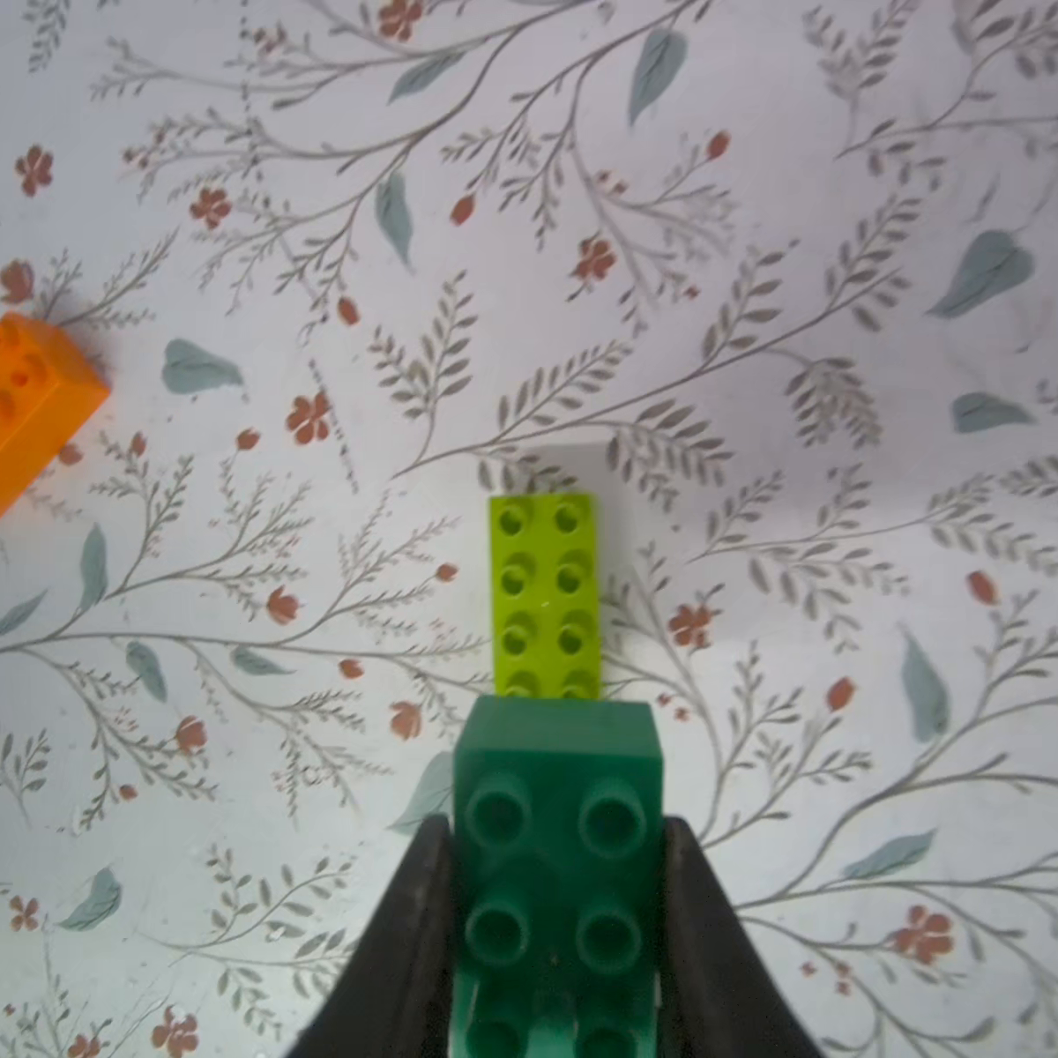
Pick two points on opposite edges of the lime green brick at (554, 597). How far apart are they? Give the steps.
True size ≈ 3.1 cm
Edges: (493, 599), (598, 596)
Apparent size = sqrt((598 - 493)^2 + (599 - 596)^2) = 105 px
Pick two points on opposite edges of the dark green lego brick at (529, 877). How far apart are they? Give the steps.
True size ≈ 2.8 cm
Edges: (457, 876), (659, 879)
Apparent size = sqrt((659 - 457)^2 + (879 - 876)^2) = 202 px
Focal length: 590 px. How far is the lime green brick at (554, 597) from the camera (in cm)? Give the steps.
Distance from the camera = focal length * true size / apparent size = 590 * 3.1 / 105 = 17.4 cm
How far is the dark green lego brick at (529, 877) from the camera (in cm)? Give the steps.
Distance from the camera = focal length * true size / apparent size = 590 * 2.8 / 202 = 8.2 cm
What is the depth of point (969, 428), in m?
0.18
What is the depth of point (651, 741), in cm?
8.7
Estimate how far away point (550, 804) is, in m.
0.08
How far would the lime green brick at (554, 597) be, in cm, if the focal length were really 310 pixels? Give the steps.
Distance from the camera = focal length * true size / apparent size = 310 * 3.1 / 105 = 9.2 cm
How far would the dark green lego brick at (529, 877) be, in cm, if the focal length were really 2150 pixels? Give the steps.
Distance from the camera = focal length * true size / apparent size = 2150 * 2.8 / 202 = 29.8 cm
